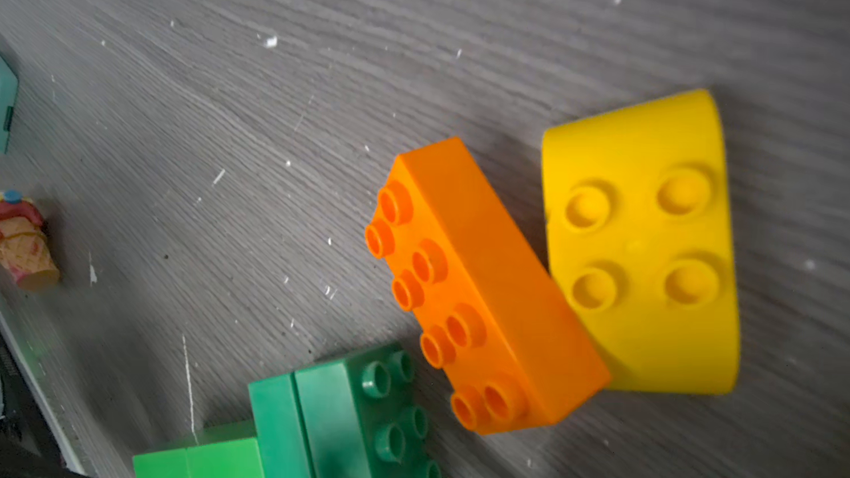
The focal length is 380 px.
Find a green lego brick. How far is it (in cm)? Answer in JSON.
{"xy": [284, 446], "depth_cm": 11.3}
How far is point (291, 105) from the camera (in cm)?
15.0
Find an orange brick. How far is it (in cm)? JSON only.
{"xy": [504, 335], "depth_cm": 7.9}
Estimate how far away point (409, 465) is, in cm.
11.1
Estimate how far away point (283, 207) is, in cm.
15.4
